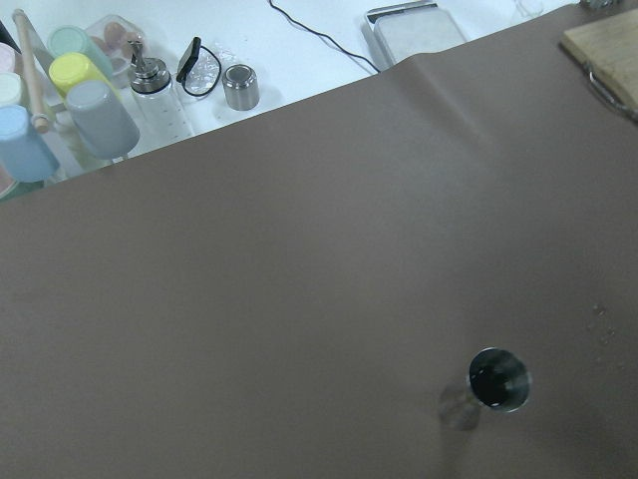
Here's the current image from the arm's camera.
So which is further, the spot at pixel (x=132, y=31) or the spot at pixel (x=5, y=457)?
spot at pixel (x=132, y=31)
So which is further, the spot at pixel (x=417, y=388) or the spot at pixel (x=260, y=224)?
spot at pixel (x=260, y=224)
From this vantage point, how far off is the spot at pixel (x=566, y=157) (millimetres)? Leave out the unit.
597
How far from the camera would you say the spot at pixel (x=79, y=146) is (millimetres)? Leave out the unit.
666
